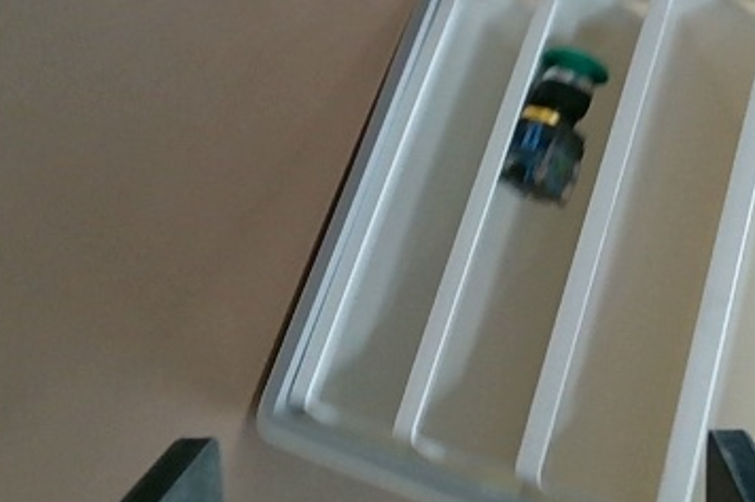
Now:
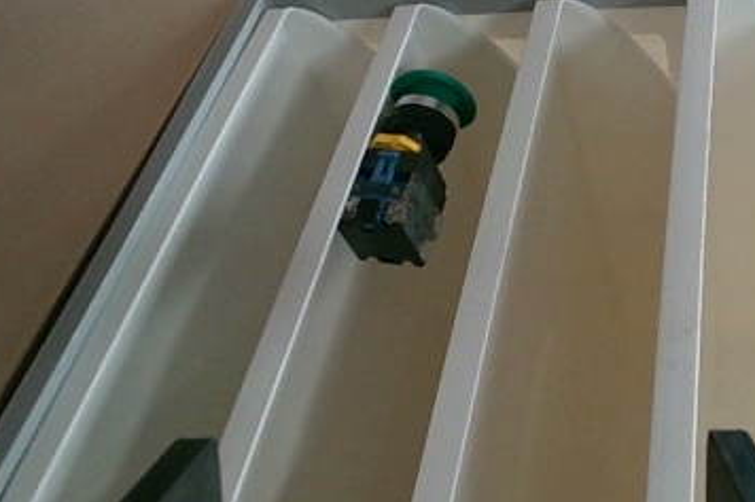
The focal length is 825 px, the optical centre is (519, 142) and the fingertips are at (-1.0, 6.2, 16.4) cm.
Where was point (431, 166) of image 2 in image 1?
[568, 131]
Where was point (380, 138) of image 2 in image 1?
[529, 110]
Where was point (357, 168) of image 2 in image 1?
[512, 131]
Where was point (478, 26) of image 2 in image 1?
out of view
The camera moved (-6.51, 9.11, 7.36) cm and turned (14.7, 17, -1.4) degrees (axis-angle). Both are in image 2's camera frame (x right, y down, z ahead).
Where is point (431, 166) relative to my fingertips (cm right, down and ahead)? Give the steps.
Match in image 1: (568, 131)
Lens distortion: small
With the camera's turn undone = (568, 131) rotated by (-14.7, -17, 1.4) degrees = (313, 349)
Parallax in y = 349 - 166 = 183 px
Pixels from centre = 349 - 142 = 207 px
Depth = (focal length × move down - pixels from centre × move ahead) / parallax = (825 × 9.11 - 207 × 7.36) / 183 = (7515.75 - 1523.52) / 183 = 5992.23 / 183 = 32.7 cm
Right of the camera = (x - centre x) × depth / focal length = (431 - 519) × 32.7 / 825 = -3.5 cm
Down from the camera = (y - centre y) × depth / focal length = (166 - 142) × 32.7 / 825 = 1.0 cm
Offset = (right, down, depth) - fingertips = (-3.5, 1.0, 32.7) - (-1.0, 6.2, 16.4) = (-2.5, -5.2, 16.3) cm
Between the fingers? no
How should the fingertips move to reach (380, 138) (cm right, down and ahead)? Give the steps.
Match in image 1: (529, 110)
Lens distortion: small
With the camera's turn undone = (529, 110) rotated by (-14.7, -17, 1.4) degrees = (272, 327)
Parallax in y = 327 - 138 = 189 px
Pixels from centre = 327 - 142 = 185 px
Depth = (focal length × move down - pixels from centre × move ahead) / parallax = (825 × 9.11 - 185 × 7.36) / 189 = (7515.75 - 1361.6) / 189 = 6154.15 / 189 = 32.6 cm
Right of the camera = (x - centre x) × depth / focal length = (380 - 519) × 32.6 / 825 = -5.5 cm
Down from the camera = (y - centre y) × depth / focal length = (138 - 142) × 32.6 / 825 = -0.2 cm
Offset = (right, down, depth) - fingertips = (-5.5, -0.2, 32.6) - (-1.0, 6.2, 16.4) = (-4.5, -6.4, 16.2) cm
Between the fingers? no
